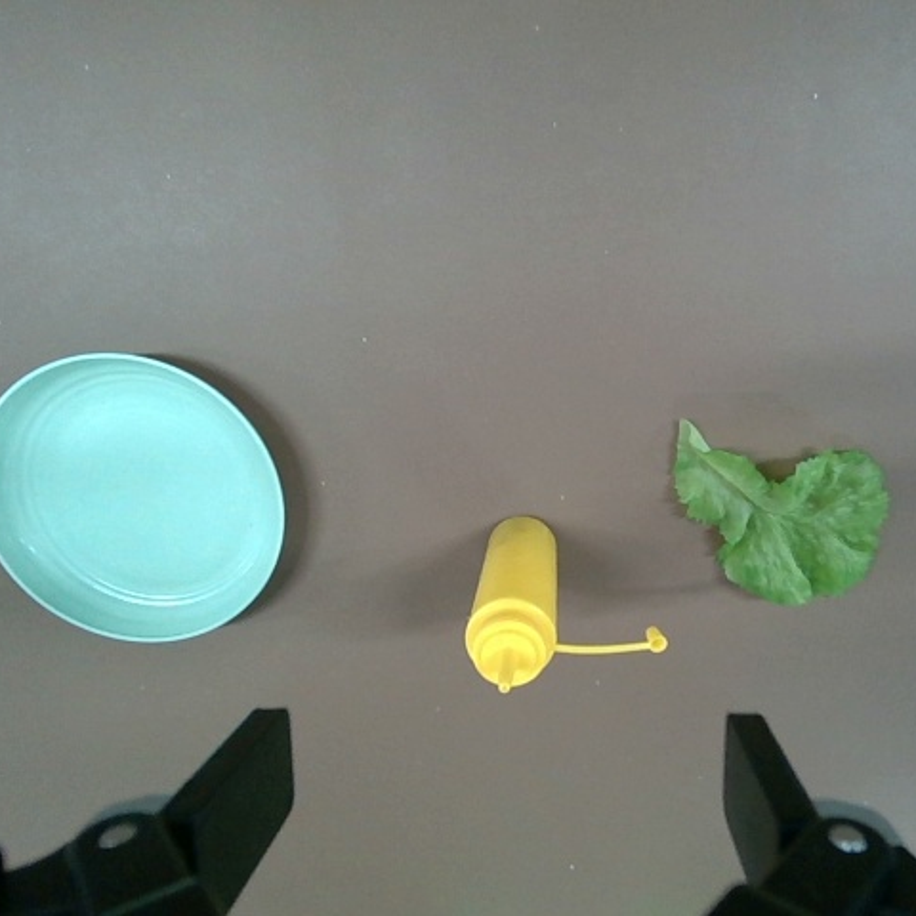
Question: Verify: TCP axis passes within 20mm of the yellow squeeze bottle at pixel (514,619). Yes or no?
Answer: no

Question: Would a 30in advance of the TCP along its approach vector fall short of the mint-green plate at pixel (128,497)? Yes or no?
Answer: no

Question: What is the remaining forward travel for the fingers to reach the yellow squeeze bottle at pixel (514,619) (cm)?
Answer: roughly 20.8cm

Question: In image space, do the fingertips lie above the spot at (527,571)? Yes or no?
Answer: no

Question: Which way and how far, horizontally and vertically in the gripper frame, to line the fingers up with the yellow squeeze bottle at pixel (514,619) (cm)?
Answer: left: 1.2cm, down: 4.5cm

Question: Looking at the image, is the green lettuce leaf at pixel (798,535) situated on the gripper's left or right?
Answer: right

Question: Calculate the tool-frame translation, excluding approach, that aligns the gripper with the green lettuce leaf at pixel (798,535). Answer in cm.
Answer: right: 17.6cm, down: 3.1cm

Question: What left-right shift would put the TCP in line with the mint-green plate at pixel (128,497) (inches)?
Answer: left: 11.0in

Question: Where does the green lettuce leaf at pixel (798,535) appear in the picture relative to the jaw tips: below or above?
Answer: above

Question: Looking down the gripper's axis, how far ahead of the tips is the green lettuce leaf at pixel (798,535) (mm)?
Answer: roughly 343mm

